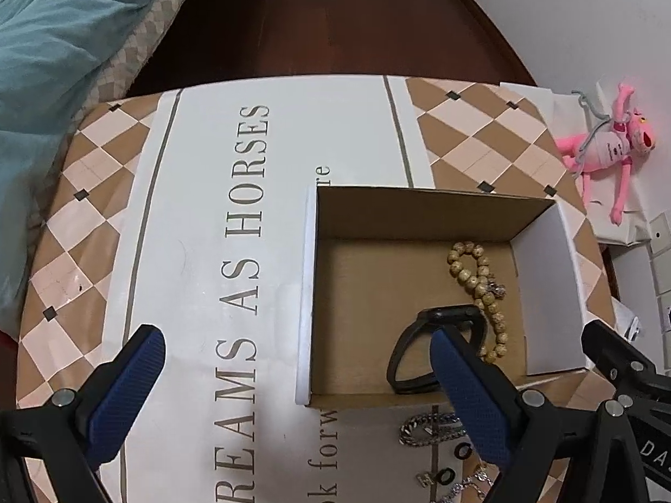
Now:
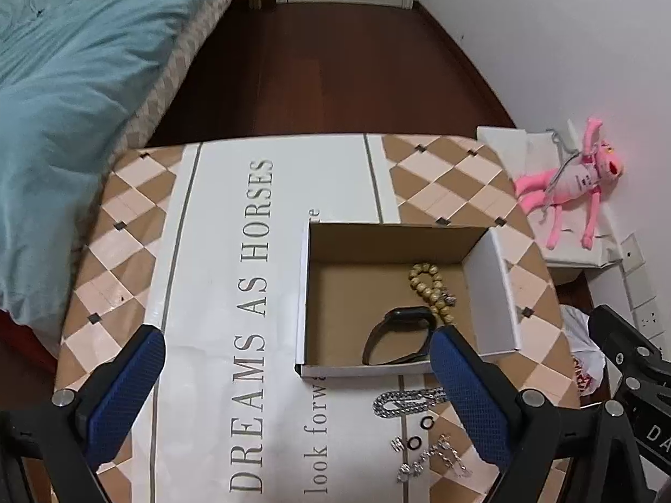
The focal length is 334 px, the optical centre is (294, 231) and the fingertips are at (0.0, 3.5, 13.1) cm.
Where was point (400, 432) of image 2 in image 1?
[429, 464]
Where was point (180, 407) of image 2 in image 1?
[152, 432]
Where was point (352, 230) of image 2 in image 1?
[373, 195]
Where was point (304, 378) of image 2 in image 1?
[310, 406]
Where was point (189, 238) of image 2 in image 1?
[160, 207]
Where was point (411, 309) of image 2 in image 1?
[456, 308]
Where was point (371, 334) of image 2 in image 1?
[400, 340]
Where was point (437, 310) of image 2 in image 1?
[484, 306]
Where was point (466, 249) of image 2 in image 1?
[519, 225]
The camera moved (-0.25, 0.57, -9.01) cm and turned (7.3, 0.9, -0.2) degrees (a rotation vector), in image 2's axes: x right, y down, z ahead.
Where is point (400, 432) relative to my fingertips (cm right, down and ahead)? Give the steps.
In image 1: (429, 464)
Lens distortion: too large to triangulate
Estimated depth: about 24.7 cm
Right of the camera: about 9.4 cm
Down from the camera: about 17.9 cm
From the fingertips = (right, down, depth) - fingertips = (9.4, 17.9, 24.7) - (0.0, 3.5, 13.1) = (9.4, 14.4, 11.6) cm
Between the fingers? no
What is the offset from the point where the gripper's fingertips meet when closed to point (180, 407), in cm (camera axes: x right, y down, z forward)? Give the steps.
In image 1: (152, 432)
Lens distortion: too large to triangulate
Estimated depth: about 26.3 cm
Right of the camera: about -10.4 cm
Down from the camera: about 16.2 cm
From the fingertips = (right, down, depth) - fingertips = (-10.4, 16.2, 26.3) - (0.0, 3.5, 13.1) = (-10.4, 12.7, 13.2) cm
Between the fingers? no
